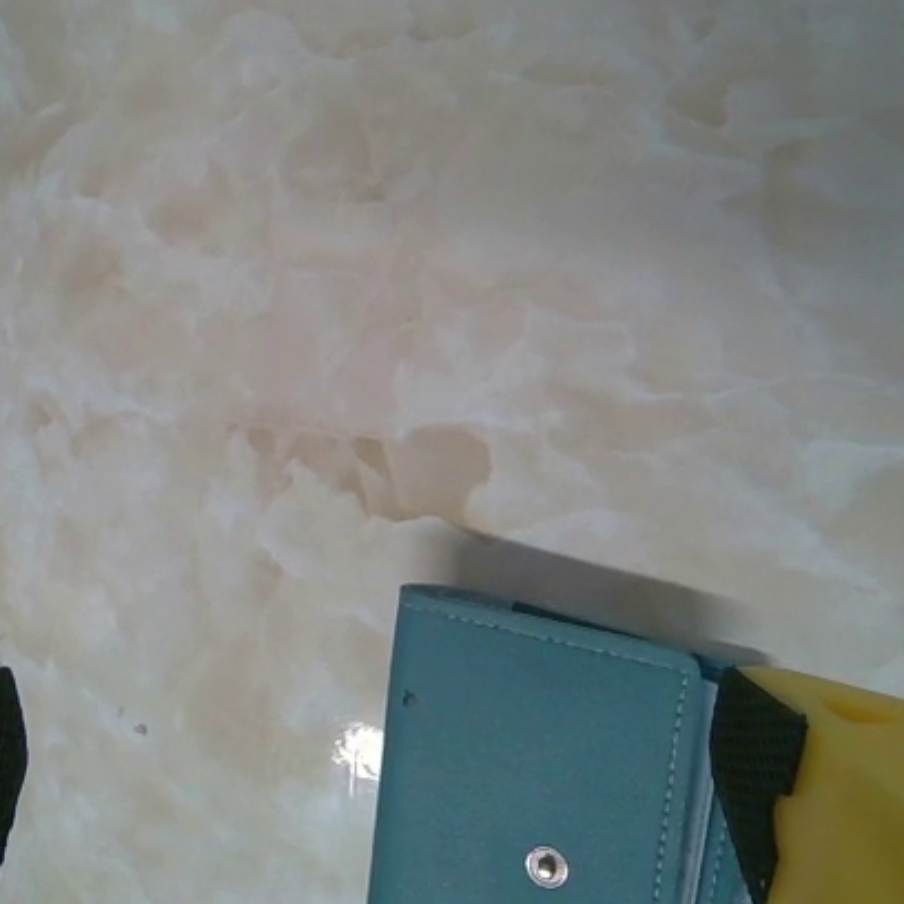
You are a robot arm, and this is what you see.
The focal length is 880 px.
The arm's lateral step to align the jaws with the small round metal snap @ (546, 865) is 3.9 centimeters right.
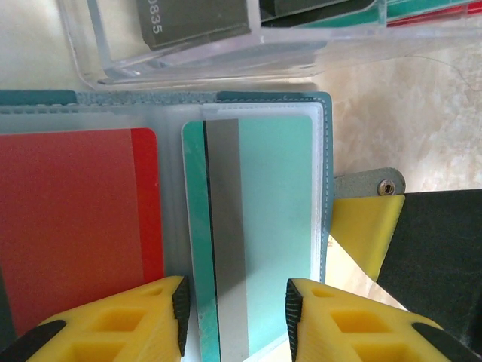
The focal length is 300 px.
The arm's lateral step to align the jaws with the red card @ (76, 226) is 3.7 centimeters left.
